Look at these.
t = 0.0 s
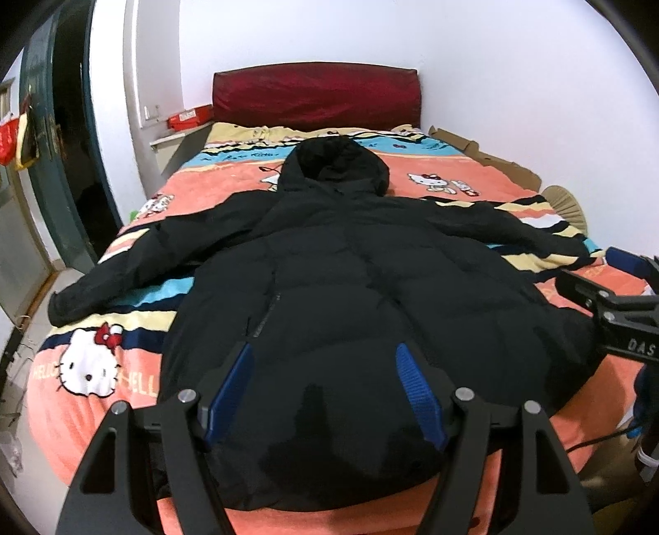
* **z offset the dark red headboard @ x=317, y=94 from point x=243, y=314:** 45.2 inches
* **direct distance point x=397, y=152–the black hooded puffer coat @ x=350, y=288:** 44.7 inches
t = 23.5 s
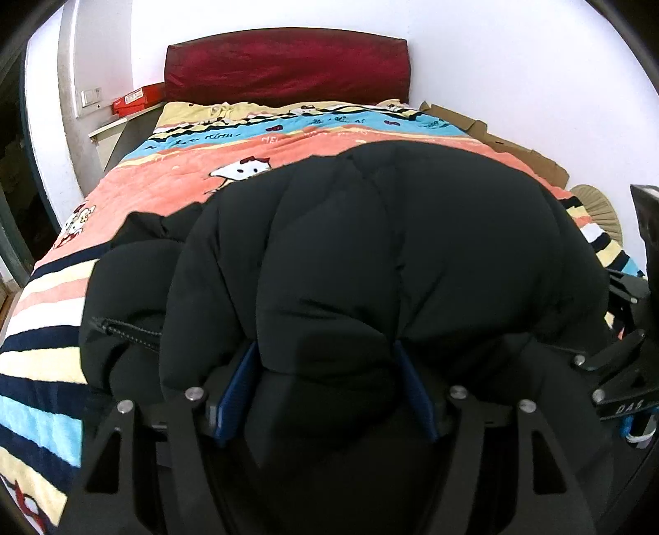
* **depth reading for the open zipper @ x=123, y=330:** 4.3 inches
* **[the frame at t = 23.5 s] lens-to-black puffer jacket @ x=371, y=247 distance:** 3.7 inches
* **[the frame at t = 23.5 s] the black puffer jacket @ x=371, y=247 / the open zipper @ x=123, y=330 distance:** 5.6 inches
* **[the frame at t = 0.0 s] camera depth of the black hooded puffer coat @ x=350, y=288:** 11.0 inches
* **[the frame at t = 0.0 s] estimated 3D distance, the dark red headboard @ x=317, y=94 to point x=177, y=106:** 39.5 inches
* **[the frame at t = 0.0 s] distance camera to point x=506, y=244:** 17.4 inches
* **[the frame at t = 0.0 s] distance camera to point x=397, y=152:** 46.3 inches
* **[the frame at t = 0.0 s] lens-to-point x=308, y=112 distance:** 57.8 inches
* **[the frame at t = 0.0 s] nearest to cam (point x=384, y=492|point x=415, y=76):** point x=384, y=492
